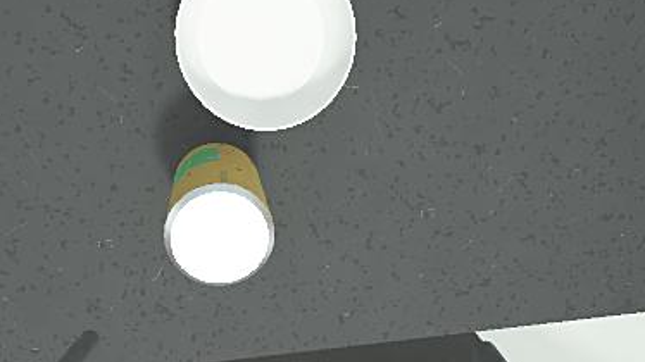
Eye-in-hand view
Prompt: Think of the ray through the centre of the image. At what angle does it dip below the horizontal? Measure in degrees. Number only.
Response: 71

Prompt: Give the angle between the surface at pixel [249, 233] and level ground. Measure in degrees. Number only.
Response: 0

